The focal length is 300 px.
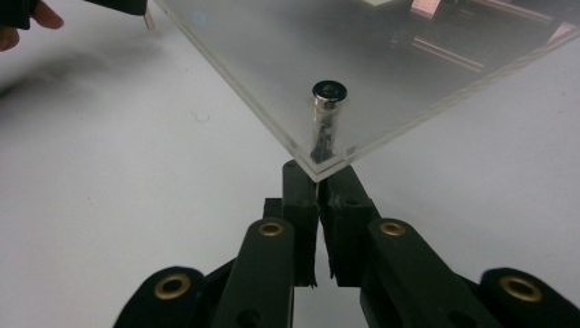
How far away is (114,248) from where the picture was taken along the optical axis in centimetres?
14.6

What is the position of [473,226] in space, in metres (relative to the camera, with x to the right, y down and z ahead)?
(0.077, 0.026, 0.123)

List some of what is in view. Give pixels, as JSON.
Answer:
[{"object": "plate", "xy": [274, 56]}]

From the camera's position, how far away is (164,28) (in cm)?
25.4

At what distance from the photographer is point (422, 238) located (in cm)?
6.6

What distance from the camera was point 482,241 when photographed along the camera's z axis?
11.9cm

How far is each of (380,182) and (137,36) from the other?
9.43 inches

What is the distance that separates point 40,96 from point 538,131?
327 millimetres

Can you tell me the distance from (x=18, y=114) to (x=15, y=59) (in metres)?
0.086

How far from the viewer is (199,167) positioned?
6.45 inches

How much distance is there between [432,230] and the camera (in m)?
0.124

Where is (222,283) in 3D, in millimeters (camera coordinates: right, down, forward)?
(-15, 26, 64)

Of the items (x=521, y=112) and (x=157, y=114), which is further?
(x=157, y=114)

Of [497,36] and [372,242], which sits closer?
[372,242]

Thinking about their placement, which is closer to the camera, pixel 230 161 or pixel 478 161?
pixel 478 161

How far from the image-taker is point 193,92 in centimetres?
20.0

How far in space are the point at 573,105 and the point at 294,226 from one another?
16.1 centimetres

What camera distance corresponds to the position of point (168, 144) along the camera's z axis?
0.582ft
